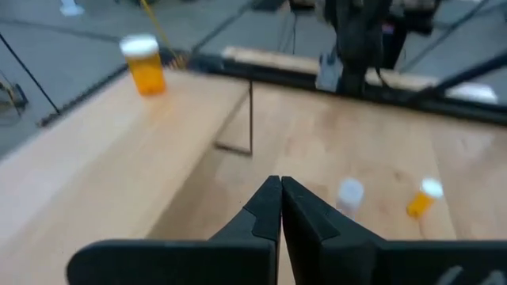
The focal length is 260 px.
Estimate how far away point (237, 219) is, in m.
0.068
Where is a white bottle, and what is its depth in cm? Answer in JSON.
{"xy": [351, 191], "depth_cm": 35.4}
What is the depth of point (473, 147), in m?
0.499
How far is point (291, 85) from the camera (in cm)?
64.5
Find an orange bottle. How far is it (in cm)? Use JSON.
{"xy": [139, 44], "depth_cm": 32.3}
